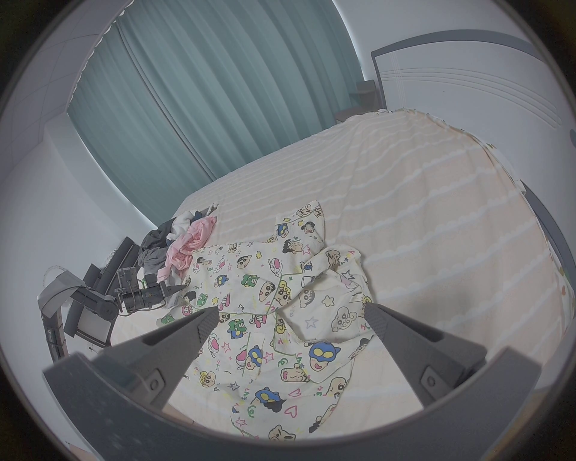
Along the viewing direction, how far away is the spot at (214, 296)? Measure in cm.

39 cm

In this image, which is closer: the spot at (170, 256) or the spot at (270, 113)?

The spot at (170, 256)

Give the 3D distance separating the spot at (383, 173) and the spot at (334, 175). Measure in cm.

18 cm

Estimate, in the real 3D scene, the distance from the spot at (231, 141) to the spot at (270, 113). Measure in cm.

46 cm

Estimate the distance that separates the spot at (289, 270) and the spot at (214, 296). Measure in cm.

24 cm

